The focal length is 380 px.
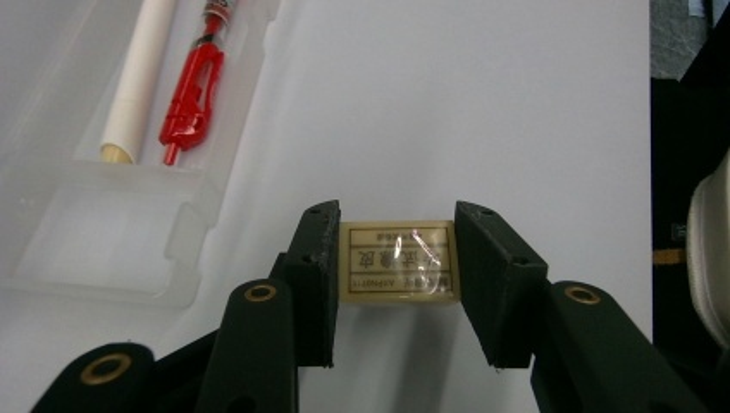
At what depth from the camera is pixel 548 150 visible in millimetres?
146

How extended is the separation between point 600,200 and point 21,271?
213 mm

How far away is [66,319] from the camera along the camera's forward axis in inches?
5.01

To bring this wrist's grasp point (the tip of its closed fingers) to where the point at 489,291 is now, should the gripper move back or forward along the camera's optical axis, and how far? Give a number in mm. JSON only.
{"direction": "back", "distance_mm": 37}

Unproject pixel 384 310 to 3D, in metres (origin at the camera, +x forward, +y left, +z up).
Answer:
(0.124, -0.006, -0.034)

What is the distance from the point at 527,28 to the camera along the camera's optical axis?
17.3 centimetres

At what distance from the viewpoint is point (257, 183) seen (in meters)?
0.146

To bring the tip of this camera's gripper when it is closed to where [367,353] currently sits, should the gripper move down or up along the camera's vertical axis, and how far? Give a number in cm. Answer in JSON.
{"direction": "down", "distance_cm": 3.9}

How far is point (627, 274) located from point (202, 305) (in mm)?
145

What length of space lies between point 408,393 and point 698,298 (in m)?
0.196

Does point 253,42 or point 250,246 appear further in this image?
point 253,42

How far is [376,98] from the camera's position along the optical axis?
16.0cm

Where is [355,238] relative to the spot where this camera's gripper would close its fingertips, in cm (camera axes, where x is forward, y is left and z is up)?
(-1.7, 1.2, -0.1)

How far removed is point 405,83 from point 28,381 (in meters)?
0.173

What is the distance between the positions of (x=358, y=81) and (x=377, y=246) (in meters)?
0.095

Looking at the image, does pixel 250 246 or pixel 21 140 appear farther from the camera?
pixel 21 140

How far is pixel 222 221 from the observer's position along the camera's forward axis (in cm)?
14.0

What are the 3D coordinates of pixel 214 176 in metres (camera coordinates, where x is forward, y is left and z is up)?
(0.148, 0.060, 0.012)

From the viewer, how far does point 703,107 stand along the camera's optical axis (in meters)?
0.280

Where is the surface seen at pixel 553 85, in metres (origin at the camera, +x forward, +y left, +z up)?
(0.159, -0.081, 0.052)

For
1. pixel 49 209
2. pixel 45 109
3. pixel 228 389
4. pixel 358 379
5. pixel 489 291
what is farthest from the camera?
pixel 45 109

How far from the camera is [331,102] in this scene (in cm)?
16.0

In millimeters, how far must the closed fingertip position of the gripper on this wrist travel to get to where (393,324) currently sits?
32

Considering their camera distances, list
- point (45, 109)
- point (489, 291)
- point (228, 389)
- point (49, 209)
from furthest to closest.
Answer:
point (45, 109), point (49, 209), point (489, 291), point (228, 389)

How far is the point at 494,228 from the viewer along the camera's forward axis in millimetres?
83

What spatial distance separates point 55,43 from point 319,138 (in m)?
0.146

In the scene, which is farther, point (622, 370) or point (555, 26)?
point (555, 26)
